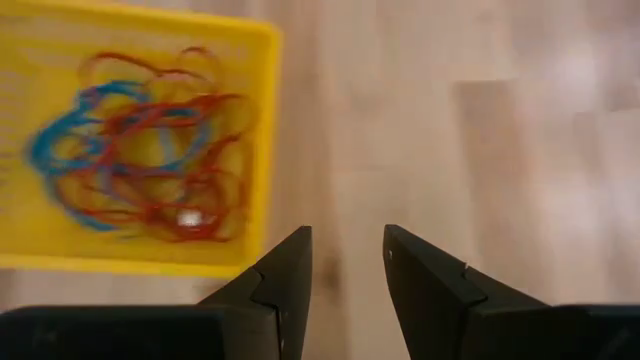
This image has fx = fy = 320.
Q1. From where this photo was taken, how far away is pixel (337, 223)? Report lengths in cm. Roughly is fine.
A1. From where the picture was taken, pixel (337, 223) is about 20 cm away.

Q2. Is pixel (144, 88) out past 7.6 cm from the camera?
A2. yes

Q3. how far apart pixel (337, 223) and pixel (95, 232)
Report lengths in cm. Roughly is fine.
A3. Going straight from pixel (337, 223) to pixel (95, 232) covers 13 cm.

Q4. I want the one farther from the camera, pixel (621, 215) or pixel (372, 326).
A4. For pixel (621, 215) versus pixel (372, 326), the deeper object is pixel (621, 215).

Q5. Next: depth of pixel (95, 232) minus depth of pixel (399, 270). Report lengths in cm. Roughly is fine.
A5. Along the optical axis, pixel (95, 232) is offset behind pixel (399, 270) by 8 cm.

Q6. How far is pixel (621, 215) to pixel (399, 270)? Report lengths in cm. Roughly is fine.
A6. The estimated distance from pixel (399, 270) to pixel (621, 215) is 23 cm.

